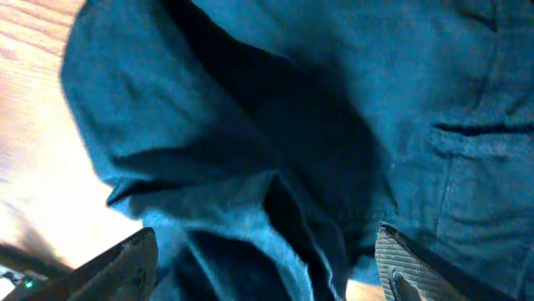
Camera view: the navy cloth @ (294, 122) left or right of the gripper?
Right.
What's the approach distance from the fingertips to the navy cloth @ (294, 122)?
4 inches.
